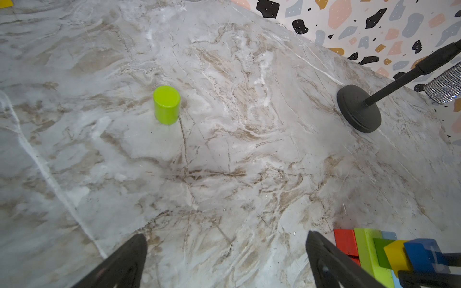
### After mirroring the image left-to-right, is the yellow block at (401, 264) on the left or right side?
left

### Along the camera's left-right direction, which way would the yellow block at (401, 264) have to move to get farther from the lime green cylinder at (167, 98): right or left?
right

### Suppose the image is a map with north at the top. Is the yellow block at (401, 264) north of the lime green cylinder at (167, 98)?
no

